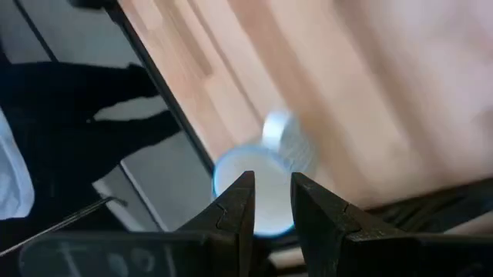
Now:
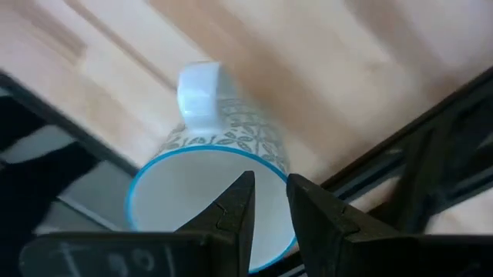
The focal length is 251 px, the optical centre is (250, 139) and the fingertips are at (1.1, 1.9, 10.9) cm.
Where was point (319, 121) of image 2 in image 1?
[347, 168]
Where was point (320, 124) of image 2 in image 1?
[347, 171]
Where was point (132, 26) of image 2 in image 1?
[245, 71]
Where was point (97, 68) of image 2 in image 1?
[213, 86]
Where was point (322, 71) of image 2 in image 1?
[359, 137]
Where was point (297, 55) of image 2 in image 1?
[345, 120]
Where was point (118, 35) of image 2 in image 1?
[235, 72]
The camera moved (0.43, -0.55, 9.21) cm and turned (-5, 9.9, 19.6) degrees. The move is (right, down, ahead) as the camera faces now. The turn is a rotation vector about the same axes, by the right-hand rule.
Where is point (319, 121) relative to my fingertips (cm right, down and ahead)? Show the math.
Match in image 1: (347, 168)
Lens distortion: small
With the camera's turn undone = (347, 168) rotated by (5, -9.9, -19.6) degrees = (301, 120)
Parallax in x = 301 − 319 = -18 px
Pixels from centre = 301 − 250 = 51 px
Depth = (focal length × move right − pixels from centre × move ahead) / parallax = (251 × 0.43 − 51 × 9.21) / (-18) = (107.93 − 469.71) / (-18) = -361.78 / (-18) = 20.1 cm
Right of the camera = (x − centre x) × depth / focal length = (319 − 250) × 20.1 / 251 = 5.5 cm
Down from the camera = (y − centre y) × depth / focal length = (121 − 139) × 20.1 / 251 = -1.4 cm
From the fingertips = (right, down, depth) − fingertips = (5.5, -1.4, 20.1) − (1.1, 1.9, 10.9) = (4.4, -3.3, 9.2) cm
Between the fingers? no
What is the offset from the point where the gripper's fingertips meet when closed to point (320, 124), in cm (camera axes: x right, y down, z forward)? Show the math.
Match in image 1: (347, 171)
Lens distortion: small
With the camera's turn undone = (347, 171) rotated by (5, -9.9, -19.6) degrees = (302, 123)
Parallax in x = 302 − 320 = -18 px
Pixels from centre = 302 − 250 = 52 px
Depth = (focal length × move right − pixels from centre × move ahead) / parallax = (251 × 0.43 − 52 × 9.21) / (-18) = (107.93 − 478.92) / (-18) = -370.99 / (-18) = 20.6 cm
Right of the camera = (x − centre x) × depth / focal length = (320 − 250) × 20.6 / 251 = 5.7 cm
Down from the camera = (y − centre y) × depth / focal length = (124 − 139) × 20.6 / 251 = -1.2 cm
From the fingertips = (right, down, depth) − fingertips = (5.7, -1.2, 20.6) − (1.1, 1.9, 10.9) = (4.6, -3.1, 9.7) cm
Between the fingers? no
